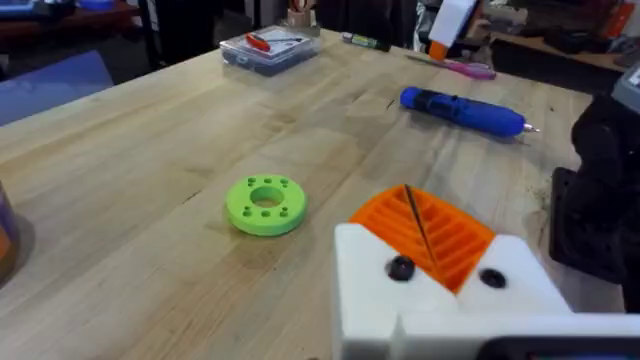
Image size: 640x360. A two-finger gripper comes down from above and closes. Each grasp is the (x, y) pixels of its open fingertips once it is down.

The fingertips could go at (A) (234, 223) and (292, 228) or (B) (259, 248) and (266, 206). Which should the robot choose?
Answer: B

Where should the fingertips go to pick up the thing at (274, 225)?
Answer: [[265, 250], [268, 204]]

